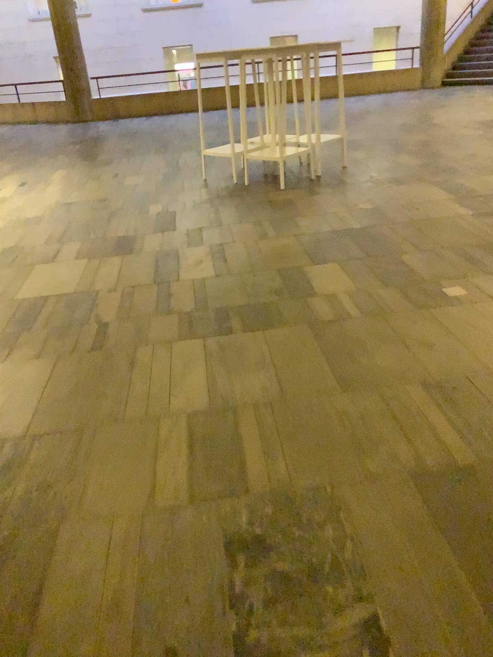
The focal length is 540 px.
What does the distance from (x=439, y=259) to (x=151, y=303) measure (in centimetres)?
168

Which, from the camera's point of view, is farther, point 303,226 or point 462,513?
point 303,226

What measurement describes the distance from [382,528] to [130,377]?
1.23 metres

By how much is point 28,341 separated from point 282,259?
1.57m

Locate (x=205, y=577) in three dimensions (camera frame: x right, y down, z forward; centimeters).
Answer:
(-10, 65, 137)

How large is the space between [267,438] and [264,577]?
54 cm

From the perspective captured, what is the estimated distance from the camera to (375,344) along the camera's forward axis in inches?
92.5

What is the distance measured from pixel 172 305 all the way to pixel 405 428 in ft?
4.91

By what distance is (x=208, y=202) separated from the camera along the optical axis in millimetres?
4805

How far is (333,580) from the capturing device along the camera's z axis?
4.36ft

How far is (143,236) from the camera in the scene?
13.4ft

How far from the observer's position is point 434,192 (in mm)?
4496

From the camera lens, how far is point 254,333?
254 centimetres

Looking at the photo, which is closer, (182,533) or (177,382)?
(182,533)

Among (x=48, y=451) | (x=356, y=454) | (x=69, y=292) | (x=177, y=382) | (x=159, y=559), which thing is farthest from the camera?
(x=69, y=292)

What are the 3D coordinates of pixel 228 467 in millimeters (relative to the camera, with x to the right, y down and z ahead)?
(-53, 463, 1726)

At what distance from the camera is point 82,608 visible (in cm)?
131

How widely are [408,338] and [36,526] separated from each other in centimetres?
162

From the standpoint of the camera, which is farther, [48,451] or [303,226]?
[303,226]

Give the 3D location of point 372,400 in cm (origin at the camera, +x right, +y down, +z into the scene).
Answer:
(46, 29, 199)

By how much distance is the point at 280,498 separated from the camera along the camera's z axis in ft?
5.22

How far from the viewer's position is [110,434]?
1935 millimetres

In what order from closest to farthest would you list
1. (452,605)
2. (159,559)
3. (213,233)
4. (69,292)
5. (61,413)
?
(452,605), (159,559), (61,413), (69,292), (213,233)
